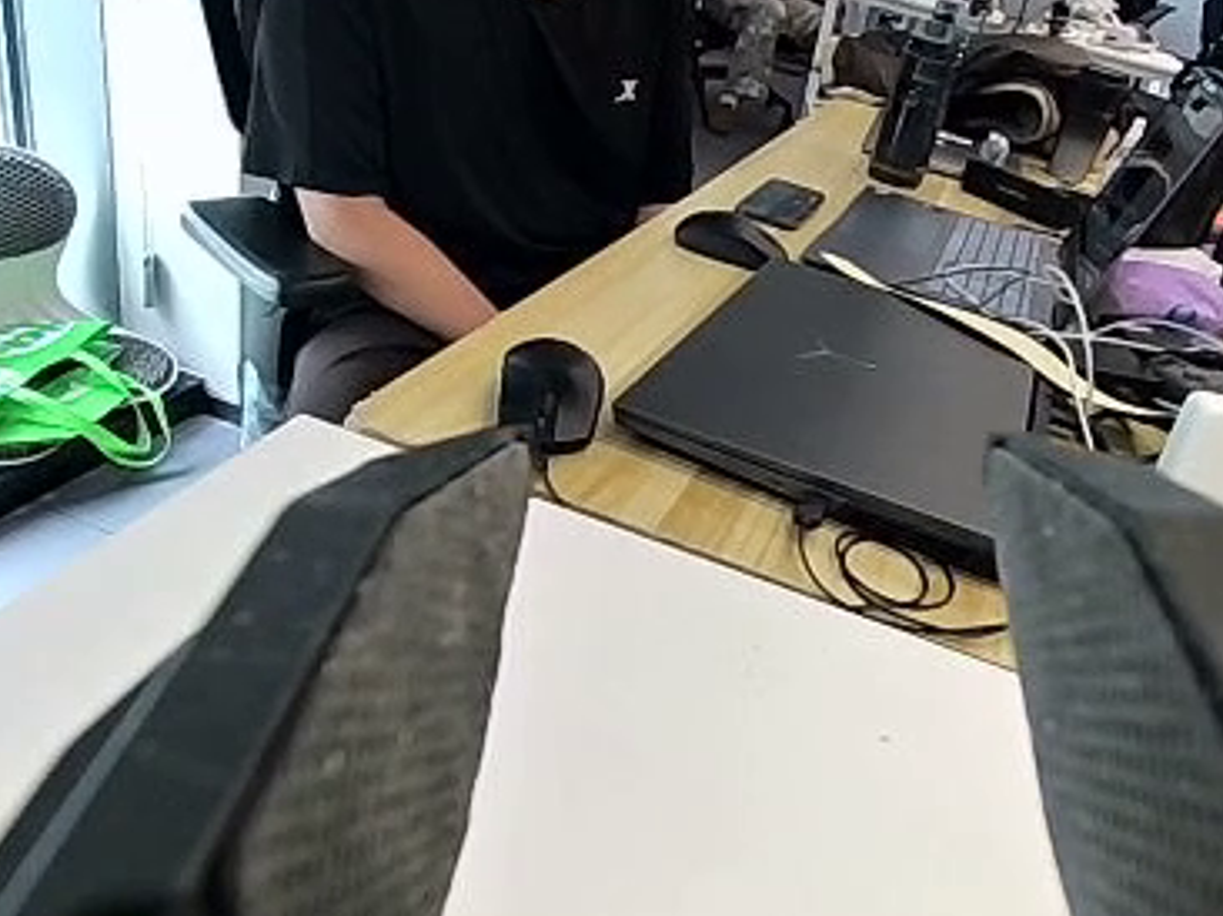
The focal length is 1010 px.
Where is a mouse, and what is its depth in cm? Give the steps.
Position in the image: (720, 235)
Endpoints: (679, 220), (787, 256)
Apparent size = sqrt((787 - 679)^2 + (256 - 220)^2) = 114 px
True size: about 11.1 cm
Depth = focal length * true size / apparent size = 1010 * 11.1 / 114 = 98.3 cm
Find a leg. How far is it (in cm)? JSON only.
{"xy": [362, 352], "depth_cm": 97.3}
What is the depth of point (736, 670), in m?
0.439
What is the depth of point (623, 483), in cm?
55.8
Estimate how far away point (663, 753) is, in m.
0.388
